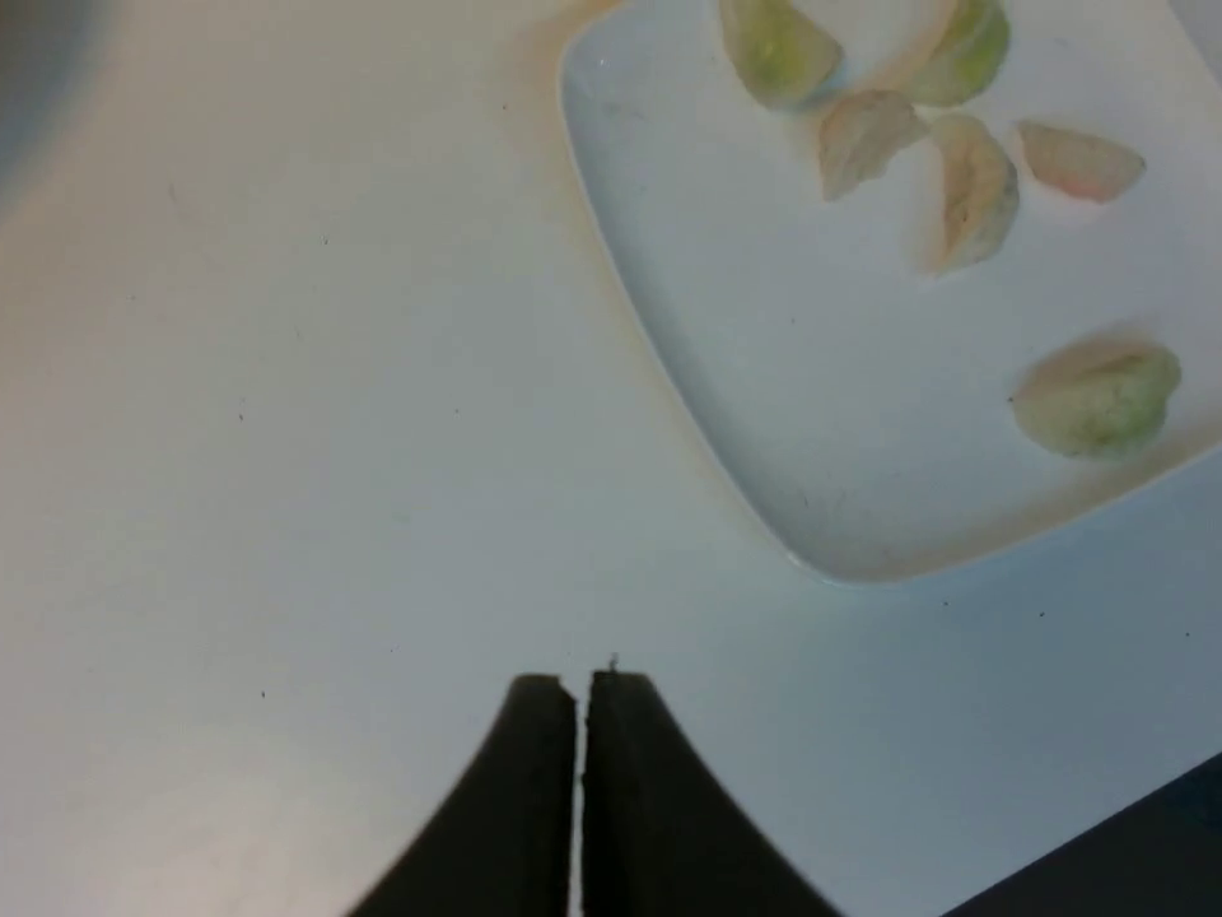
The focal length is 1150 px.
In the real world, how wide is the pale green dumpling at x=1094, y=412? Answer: 3.3 centimetres
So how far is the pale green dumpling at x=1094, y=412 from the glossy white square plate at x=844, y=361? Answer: 8.5 centimetres
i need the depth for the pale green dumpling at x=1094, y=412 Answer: 39.7 centimetres
